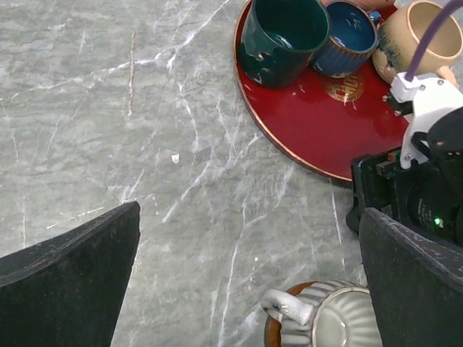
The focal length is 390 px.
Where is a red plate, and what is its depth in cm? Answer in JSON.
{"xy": [327, 122], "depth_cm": 47.7}
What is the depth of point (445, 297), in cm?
7.8
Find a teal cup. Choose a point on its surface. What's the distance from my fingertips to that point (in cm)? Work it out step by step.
Where the fingertips would meet: pixel (248, 214), depth: about 14.9 cm
Teal cup: pixel (286, 30), depth: about 46.3 cm
Forward = object depth - fingertip depth = 46.3 - 14.9 = 31.4 cm
Right of the fingertips: about 3.3 cm
Down from the fingertips: about -18.4 cm
Distance = sqrt(forward^2 + right^2 + down^2) = sqrt(31.4^2 + 3.3^2 + (-18.4)^2) = 36.5 cm
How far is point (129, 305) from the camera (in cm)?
34.9
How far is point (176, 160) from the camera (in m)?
0.406
